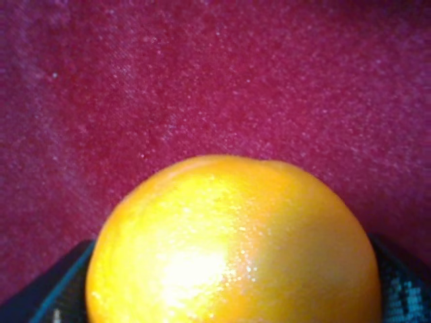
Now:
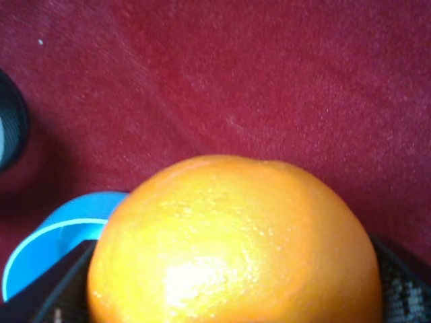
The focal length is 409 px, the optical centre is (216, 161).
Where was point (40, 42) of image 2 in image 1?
out of view
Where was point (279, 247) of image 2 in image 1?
moved
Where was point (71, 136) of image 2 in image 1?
out of view
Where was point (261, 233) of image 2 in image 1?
moved
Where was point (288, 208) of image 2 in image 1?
moved
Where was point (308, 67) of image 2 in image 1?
hidden
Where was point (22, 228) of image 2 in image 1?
out of view
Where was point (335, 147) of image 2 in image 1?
out of view
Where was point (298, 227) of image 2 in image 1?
moved
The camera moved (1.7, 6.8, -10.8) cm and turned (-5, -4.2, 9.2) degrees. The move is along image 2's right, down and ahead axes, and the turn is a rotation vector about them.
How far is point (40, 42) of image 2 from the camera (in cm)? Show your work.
In image 1: out of view, so can't triangulate
Depth by eye ≈ 24.7 cm
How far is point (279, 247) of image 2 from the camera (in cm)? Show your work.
In image 1: it moved, so can't triangulate
Depth by eye ≈ 7.8 cm
